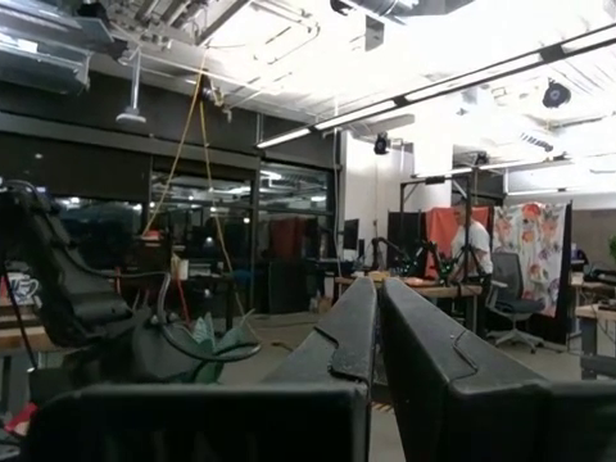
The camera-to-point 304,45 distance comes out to 3.73 metres.
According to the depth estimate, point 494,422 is 0.04 metres from the camera.
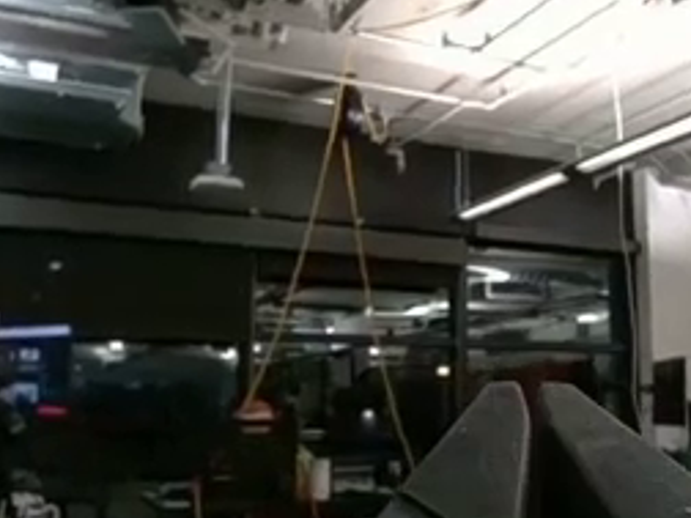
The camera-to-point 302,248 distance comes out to 5.06 metres.
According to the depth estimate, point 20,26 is 3.63 metres from the camera.
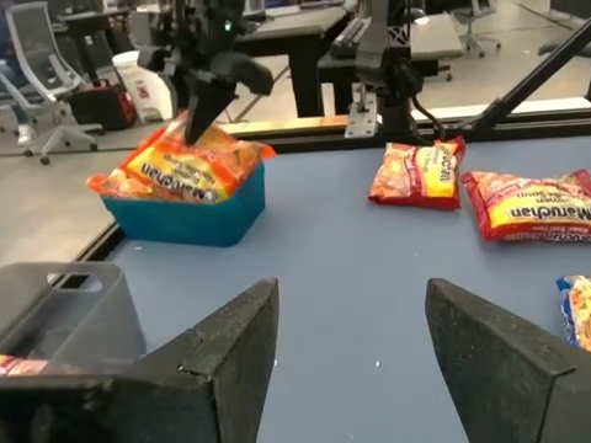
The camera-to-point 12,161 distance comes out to 3.48 metres.
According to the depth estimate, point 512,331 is 0.07 metres from the camera.
